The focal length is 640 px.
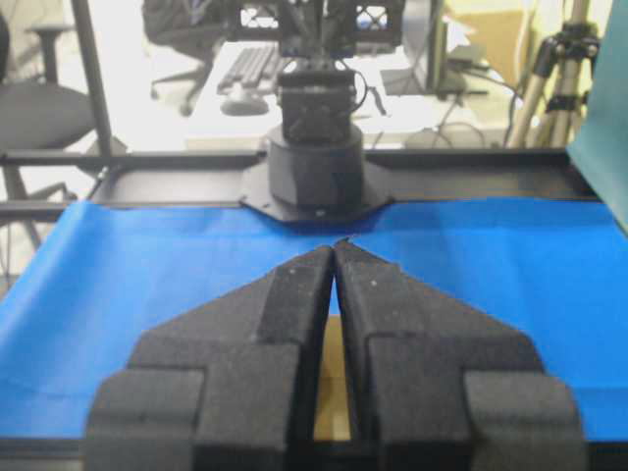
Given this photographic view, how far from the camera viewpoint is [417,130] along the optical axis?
1258 mm

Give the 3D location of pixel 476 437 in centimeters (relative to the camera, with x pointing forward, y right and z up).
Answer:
(7.8, 2.0, -2.4)

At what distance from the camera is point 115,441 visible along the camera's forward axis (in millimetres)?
80

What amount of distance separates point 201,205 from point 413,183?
0.24 metres

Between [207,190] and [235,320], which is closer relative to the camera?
[235,320]

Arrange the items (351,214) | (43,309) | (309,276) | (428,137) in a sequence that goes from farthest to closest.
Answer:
(428,137) → (351,214) → (43,309) → (309,276)

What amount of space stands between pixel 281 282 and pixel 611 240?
540 millimetres

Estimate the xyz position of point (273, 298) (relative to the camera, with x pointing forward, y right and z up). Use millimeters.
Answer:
(114, -7, -10)

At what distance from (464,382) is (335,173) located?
0.55m

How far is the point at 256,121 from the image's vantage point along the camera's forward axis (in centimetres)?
119.4

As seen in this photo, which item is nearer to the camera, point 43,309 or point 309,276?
point 309,276

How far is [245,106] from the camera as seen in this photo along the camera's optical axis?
48.65 inches

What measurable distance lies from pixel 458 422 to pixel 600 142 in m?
0.65

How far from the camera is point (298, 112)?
59.9 cm

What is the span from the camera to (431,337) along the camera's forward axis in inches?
3.69

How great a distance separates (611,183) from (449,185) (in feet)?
0.54

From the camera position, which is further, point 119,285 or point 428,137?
point 428,137

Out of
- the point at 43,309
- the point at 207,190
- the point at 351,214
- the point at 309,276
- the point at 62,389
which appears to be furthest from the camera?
the point at 207,190

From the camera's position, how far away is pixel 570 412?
0.250 ft

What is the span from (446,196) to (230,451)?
62.9 cm

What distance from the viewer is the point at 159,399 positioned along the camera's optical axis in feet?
0.27

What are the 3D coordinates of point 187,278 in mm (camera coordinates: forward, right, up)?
(563, -108, -30)

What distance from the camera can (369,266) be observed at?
0.13m
